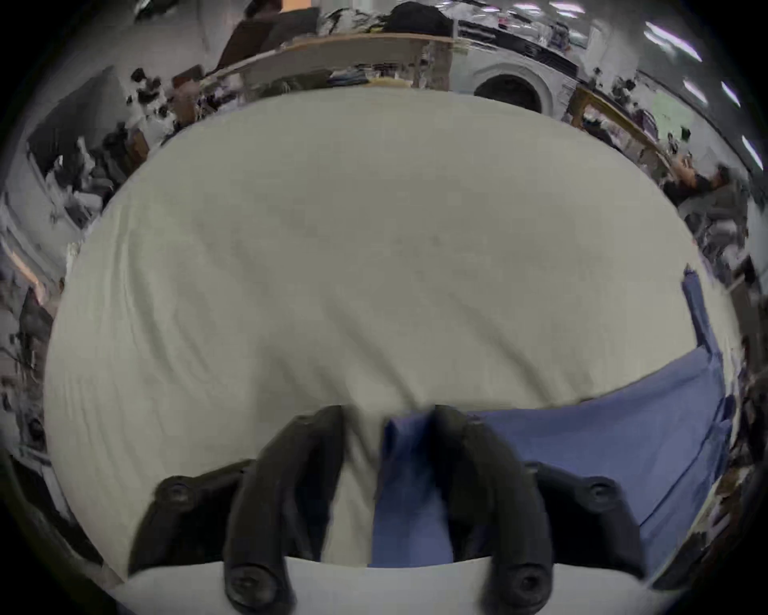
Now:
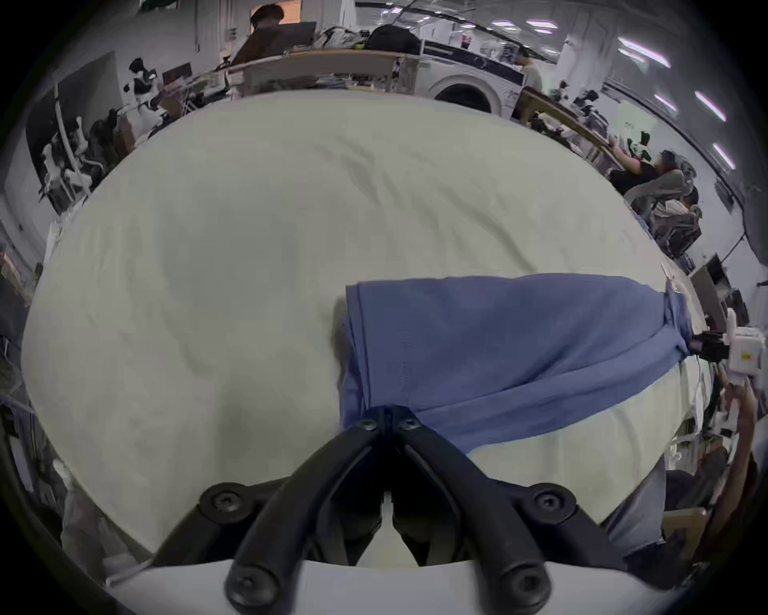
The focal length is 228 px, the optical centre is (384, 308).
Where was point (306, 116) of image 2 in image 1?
[275, 168]
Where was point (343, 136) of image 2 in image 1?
[321, 254]
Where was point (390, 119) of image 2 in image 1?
[421, 161]
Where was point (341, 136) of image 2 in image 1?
[318, 253]
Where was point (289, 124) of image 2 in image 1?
[242, 198]
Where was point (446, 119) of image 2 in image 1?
[508, 145]
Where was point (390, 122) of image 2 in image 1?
[422, 171]
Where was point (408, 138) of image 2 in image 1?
[461, 237]
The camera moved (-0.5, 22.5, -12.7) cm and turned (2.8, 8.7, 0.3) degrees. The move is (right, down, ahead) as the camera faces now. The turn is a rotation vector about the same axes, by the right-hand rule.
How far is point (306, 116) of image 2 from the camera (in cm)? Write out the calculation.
Same point in image 1: (275, 168)
Lens distortion: too large to triangulate
Depth: about 32.6 cm
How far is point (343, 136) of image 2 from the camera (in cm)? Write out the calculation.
Same point in image 1: (321, 254)
Lens distortion: too large to triangulate
Depth: about 27.3 cm
